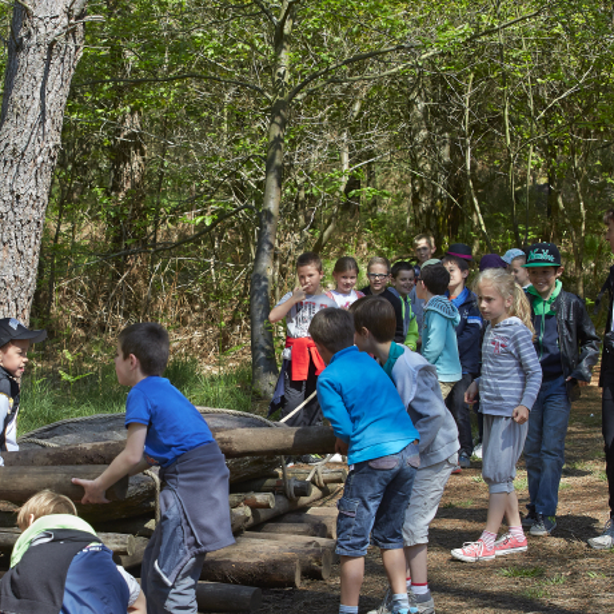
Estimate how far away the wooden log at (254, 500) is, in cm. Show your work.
Opposite edges: (229, 499), (274, 500)
Real size ≈ 33.5 cm
Size in pixels = sqrt((274 - 229)^2 + (500 - 499)^2) = 45 px
Focal length ≈ 960 px
Distance from the camera = focal length * real size / size in pixels = 960 * 33.5 / 45 = 714.7 cm
